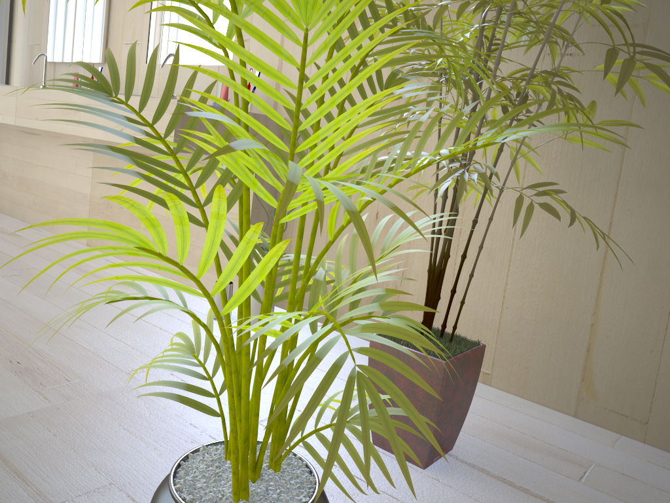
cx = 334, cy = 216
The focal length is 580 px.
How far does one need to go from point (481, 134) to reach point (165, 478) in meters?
0.93

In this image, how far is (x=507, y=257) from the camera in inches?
70.8

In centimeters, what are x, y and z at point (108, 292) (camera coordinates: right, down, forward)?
(-33, 11, 84)

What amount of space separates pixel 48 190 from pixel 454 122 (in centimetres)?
311

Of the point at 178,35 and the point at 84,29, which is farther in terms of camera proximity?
the point at 84,29

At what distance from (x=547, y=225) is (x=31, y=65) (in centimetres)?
342

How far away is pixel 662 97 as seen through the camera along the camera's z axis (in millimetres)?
1531

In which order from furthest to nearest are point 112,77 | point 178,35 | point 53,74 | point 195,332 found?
point 53,74, point 178,35, point 195,332, point 112,77

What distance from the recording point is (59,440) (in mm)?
1223

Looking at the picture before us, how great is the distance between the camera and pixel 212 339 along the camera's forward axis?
83 centimetres

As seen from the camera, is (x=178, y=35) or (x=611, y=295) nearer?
(x=611, y=295)

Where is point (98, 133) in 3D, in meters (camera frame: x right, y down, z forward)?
(-0.92, -0.32, 2.25)

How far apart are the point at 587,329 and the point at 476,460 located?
55 cm

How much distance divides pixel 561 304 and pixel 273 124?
1267 mm

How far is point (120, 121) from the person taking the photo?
77 centimetres

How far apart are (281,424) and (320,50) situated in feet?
1.76

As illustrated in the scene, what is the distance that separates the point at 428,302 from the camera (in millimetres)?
1292

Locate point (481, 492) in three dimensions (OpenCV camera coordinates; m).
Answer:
(0.31, 0.58, 1.23)

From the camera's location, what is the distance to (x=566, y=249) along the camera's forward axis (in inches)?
66.5

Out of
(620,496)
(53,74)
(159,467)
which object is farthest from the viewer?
(53,74)

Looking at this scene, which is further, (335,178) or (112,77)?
(112,77)

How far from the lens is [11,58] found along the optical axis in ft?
12.8

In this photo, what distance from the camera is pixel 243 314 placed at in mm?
748
